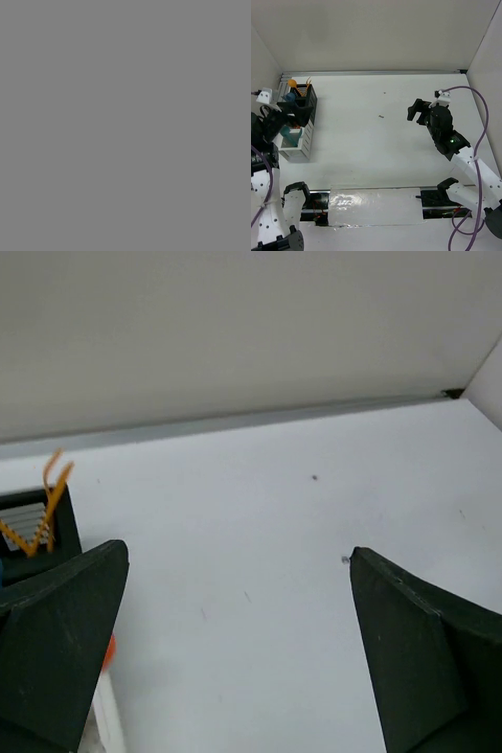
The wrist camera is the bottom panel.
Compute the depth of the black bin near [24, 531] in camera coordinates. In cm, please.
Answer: Roughly 46.1 centimeters
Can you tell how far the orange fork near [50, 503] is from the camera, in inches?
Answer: Roughly 16.8 inches
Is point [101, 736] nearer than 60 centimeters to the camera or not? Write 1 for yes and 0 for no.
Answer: 1
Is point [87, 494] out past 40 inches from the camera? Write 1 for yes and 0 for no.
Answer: 0
